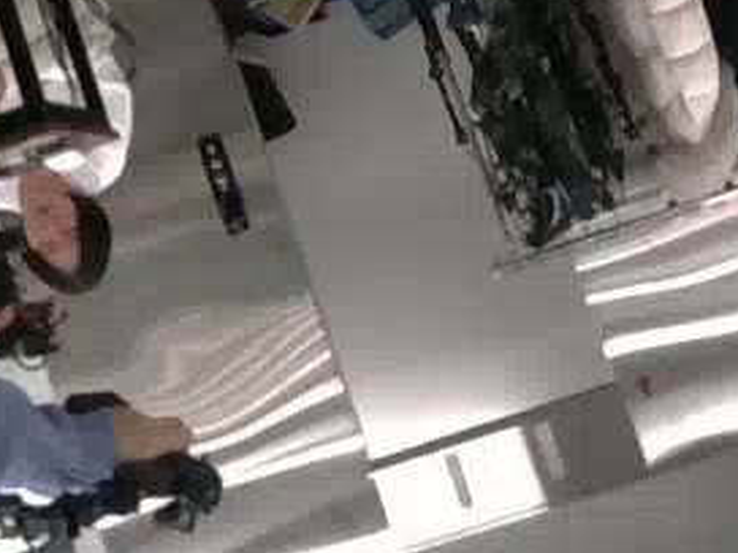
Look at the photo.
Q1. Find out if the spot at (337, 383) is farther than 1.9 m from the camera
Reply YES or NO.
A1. YES

